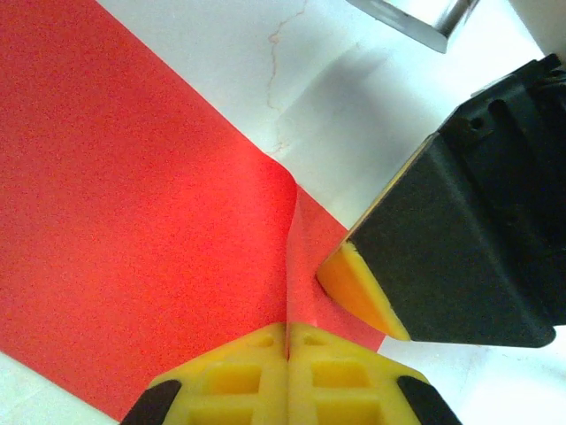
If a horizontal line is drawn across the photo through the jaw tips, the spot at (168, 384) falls below it.
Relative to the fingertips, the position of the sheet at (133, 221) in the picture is higher.
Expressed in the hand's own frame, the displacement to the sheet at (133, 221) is 2.0in to the left, 0.8in up and 1.2in forward.
